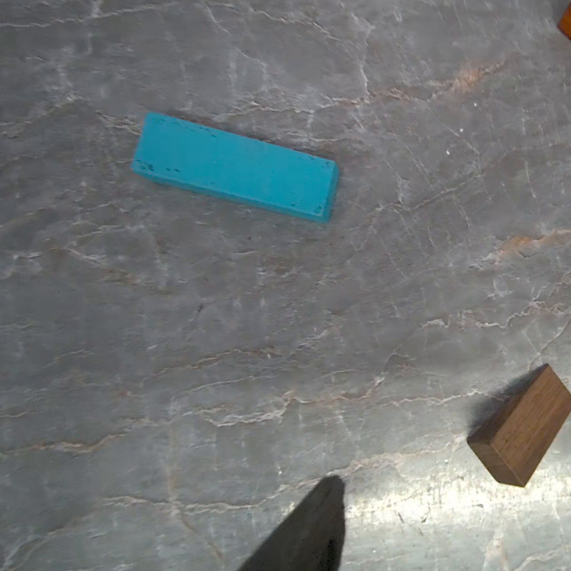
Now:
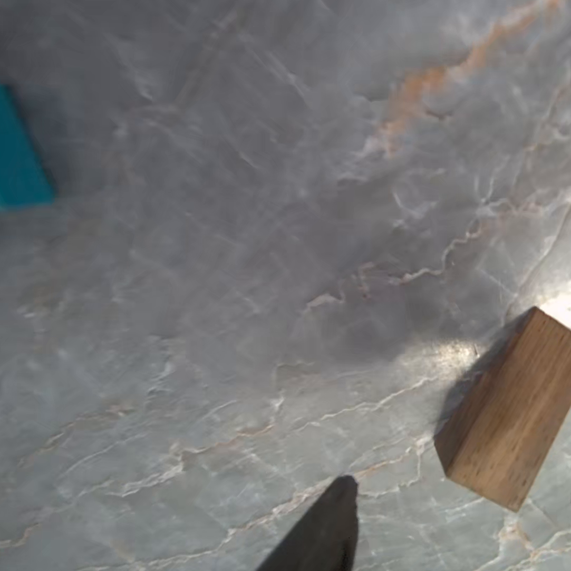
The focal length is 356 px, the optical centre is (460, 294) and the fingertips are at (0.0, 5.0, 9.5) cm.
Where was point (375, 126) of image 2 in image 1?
[495, 249]
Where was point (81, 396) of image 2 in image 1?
[251, 334]
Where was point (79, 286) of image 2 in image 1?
[304, 268]
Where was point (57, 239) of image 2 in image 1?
[311, 240]
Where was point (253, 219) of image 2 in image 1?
[420, 268]
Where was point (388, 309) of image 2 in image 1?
[470, 339]
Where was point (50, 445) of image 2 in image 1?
[198, 364]
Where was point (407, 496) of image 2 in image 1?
[433, 486]
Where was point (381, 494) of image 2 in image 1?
[415, 480]
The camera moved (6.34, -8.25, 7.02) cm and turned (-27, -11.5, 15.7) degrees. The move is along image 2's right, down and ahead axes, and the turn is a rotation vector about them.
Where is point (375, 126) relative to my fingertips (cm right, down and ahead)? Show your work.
Same point in image 1: (495, 249)
Lens distortion: small
Corrected for the turn = (495, 249) rotated by (27, 11.5, -15.7) degrees = (541, 25)
Disparity in x = 541 - 375 = 166 px
Pixels from centre = 541 - 460 = 81 px
Depth = (focal length * move right - pixels from centre * move ahead) / disparity = (356 * 6.34 - 81 * 7.02) / 166 = (2257.04 - 568.62) / 166 = 1688.42 / 166 = 10.2 cm
Right of the camera ≈ -2.4 cm
Down from the camera ≈ -4.5 cm
From the fingertips = (right, down, depth) - fingertips = (-2.4, -4.5, 10.2) - (0.0, 5.0, 9.5) = (-2.4, -9.5, 0.7) cm
If I closed now, would that point be between the fingertips? no
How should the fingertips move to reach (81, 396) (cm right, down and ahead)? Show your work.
Same point in image 1: (251, 334)
Lens distortion: small
Corrected for the turn = (251, 334) rotated by (27, 11.5, -15.7) degrees = (329, 210)
Disparity in x = 329 - 81 = 248 px
Pixels from centre = 329 - 460 = -131 px
Depth = (focal length * move right - pixels from centre * move ahead) / disparity = (356 * 6.34 - (-131) * 7.02) / 248 = (2257.04 - (-919.62)) / 248 = 3176.66 / 248 = 12.8 cm
Right of the camera ≈ -13.7 cm
Down from the camera ≈ 3.4 cm
From the fingertips = (right, down, depth) - fingertips = (-13.7, 3.4, 12.8) - (0.0, 5.0, 9.5) = (-13.7, -1.6, 3.3) cm
If I closed now, would that point be between the fingertips? no
